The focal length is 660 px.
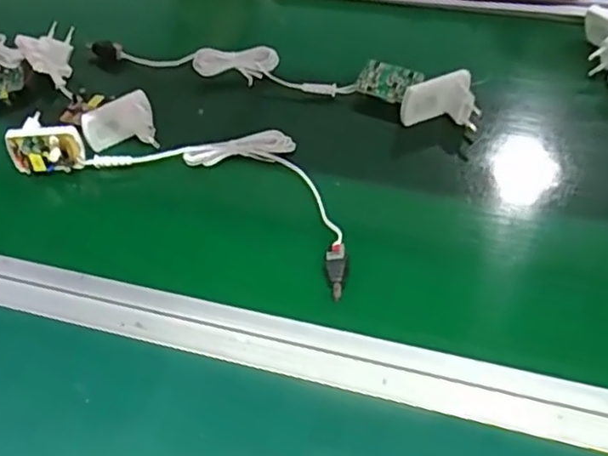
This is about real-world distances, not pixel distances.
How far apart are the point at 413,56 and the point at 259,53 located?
21.5 cm

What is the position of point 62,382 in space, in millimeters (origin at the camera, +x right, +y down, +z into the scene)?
(-152, 97, 406)

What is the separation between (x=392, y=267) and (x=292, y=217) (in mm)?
200

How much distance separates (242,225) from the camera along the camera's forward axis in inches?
22.36

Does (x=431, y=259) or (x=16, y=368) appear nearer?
(x=16, y=368)

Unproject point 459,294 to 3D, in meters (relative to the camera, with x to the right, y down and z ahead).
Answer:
(0.171, 0.074, 0.733)

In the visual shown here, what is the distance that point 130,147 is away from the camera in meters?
0.576

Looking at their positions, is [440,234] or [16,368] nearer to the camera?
[16,368]

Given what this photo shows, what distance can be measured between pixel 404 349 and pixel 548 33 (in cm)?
40.7

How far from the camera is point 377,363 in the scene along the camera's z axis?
41.9 centimetres

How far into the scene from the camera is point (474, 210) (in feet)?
2.296

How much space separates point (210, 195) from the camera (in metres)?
0.559

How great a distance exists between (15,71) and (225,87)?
0.204 meters

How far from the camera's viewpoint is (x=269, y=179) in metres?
0.553

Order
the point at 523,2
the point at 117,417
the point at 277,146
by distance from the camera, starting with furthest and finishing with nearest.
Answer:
1. the point at 523,2
2. the point at 277,146
3. the point at 117,417

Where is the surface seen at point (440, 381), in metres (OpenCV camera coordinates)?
(0.084, 0.094, 0.406)

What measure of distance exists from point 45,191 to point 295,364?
29.2 cm

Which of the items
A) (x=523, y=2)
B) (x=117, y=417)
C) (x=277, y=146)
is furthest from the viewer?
(x=523, y=2)

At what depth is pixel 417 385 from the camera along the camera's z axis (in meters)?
0.402

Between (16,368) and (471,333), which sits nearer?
(16,368)

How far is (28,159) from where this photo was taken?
53.3 centimetres

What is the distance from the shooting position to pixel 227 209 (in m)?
0.563

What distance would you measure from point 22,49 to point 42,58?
2.8cm
